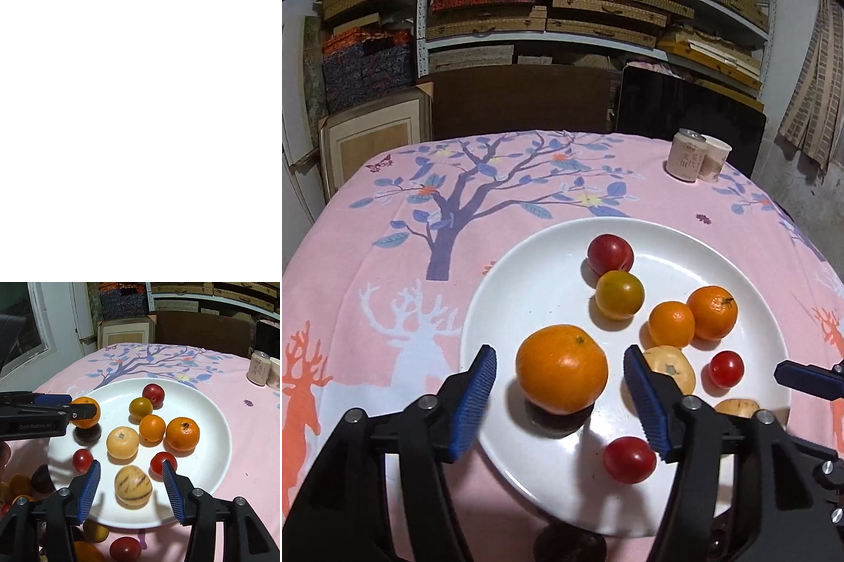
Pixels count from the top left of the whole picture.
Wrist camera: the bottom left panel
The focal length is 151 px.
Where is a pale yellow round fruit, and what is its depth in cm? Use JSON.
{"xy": [122, 442], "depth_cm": 17.9}
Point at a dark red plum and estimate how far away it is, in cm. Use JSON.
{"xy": [153, 394], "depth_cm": 24.2}
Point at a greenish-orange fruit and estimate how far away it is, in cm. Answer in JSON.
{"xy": [141, 408], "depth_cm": 22.4}
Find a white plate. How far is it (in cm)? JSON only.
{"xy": [214, 415], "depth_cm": 20.2}
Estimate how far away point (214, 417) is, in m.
0.201
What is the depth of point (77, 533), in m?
0.123
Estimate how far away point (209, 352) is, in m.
0.472
